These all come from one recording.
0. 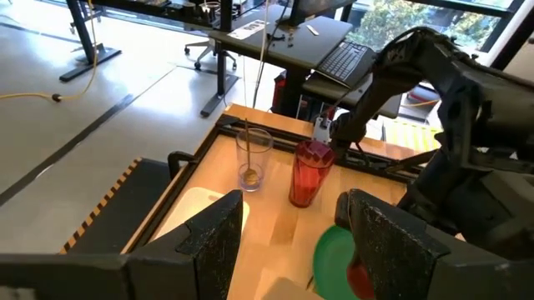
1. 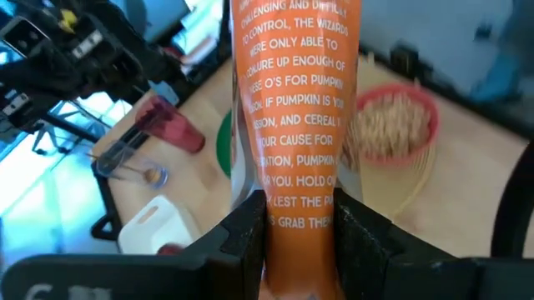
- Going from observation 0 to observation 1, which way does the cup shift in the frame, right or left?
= left
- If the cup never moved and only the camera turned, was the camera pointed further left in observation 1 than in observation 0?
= no
